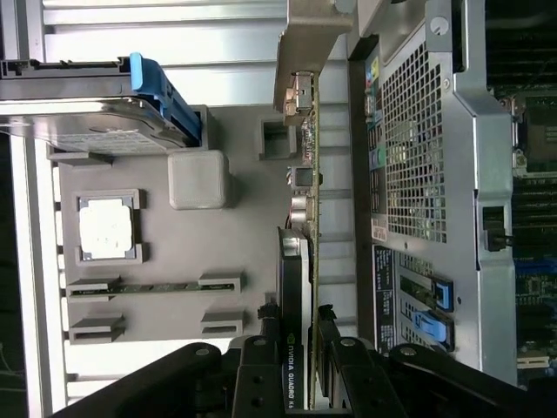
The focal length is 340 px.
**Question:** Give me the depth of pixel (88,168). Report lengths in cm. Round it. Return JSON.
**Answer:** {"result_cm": 30}

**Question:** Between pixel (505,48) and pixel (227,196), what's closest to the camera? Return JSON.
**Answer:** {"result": "pixel (227,196)"}

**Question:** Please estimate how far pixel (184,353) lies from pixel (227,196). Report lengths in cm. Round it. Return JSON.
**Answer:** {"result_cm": 9}

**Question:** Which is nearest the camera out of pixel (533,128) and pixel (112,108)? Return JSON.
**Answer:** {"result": "pixel (112,108)"}

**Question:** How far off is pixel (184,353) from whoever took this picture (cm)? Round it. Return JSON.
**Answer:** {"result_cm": 10}

